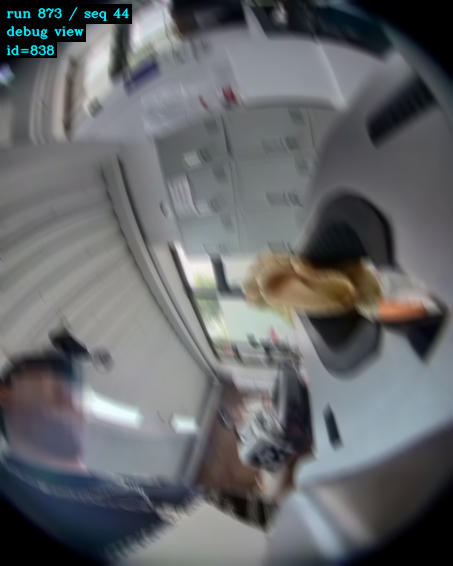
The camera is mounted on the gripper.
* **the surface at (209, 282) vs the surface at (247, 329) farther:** The surface at (247, 329).
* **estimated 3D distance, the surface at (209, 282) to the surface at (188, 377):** 2.60 m.
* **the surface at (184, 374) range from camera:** 2.74 m.
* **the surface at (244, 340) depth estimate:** 3.01 m.
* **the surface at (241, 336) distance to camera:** 2.94 m.
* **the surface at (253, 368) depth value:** 3.43 m.
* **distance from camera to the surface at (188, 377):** 2.92 m.
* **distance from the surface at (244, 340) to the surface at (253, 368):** 1.25 m.
